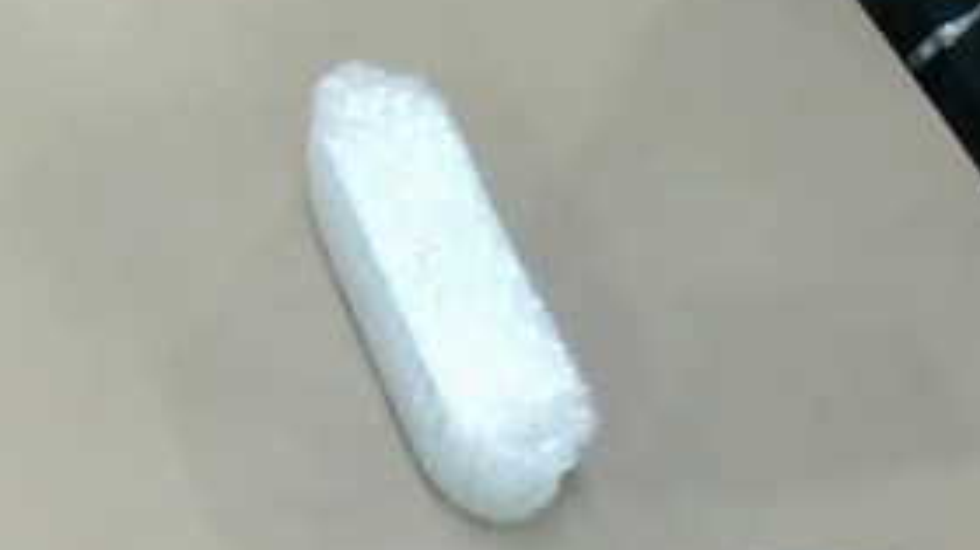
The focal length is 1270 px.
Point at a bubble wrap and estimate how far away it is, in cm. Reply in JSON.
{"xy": [484, 387], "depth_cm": 42.9}
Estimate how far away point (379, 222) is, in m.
0.449
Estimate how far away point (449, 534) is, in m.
0.486
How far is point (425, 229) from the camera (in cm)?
44.8
